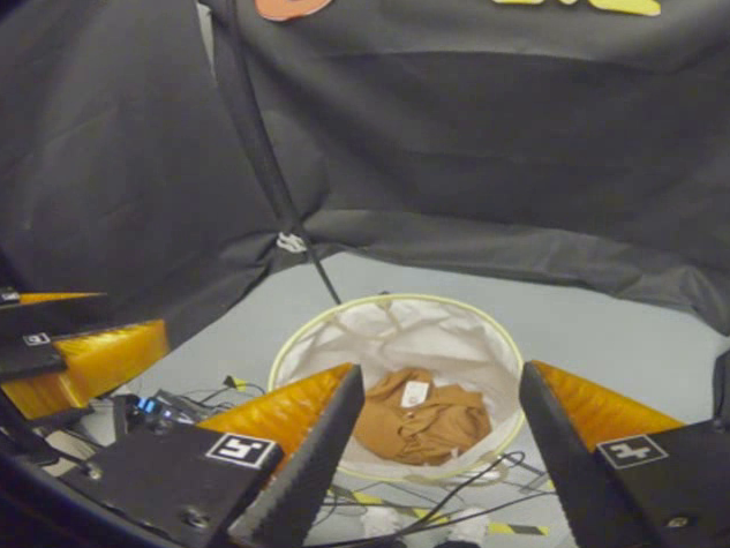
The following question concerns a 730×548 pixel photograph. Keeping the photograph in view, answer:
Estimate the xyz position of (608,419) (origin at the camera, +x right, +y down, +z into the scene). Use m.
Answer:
(0.076, 0.056, 0.083)

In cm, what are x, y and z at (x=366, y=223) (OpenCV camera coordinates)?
(0.1, -18.0, 109.9)

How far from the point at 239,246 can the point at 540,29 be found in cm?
115.1

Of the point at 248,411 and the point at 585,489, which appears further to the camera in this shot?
the point at 248,411

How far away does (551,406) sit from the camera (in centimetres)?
10.4

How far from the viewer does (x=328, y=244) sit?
3.935ft

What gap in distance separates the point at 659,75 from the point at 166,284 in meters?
1.668

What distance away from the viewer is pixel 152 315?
1.184 meters

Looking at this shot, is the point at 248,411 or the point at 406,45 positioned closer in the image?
the point at 248,411

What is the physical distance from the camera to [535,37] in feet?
1.627

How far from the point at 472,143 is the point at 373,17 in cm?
45.3

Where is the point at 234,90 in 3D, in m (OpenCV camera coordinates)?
(-0.350, -0.489, 0.679)

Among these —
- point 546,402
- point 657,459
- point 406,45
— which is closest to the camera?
point 657,459

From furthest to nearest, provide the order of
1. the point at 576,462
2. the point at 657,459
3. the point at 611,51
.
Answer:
the point at 611,51, the point at 576,462, the point at 657,459

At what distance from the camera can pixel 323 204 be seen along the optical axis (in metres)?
1.072

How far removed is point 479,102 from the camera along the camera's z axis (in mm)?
687

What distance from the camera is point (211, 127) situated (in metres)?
0.766

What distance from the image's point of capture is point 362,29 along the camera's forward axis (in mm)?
580

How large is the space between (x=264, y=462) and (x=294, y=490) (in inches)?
0.49

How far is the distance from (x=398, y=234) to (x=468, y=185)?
29.8 centimetres

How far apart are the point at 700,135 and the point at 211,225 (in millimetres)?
1393

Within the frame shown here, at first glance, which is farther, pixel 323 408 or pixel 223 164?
pixel 223 164

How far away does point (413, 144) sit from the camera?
2.762 feet
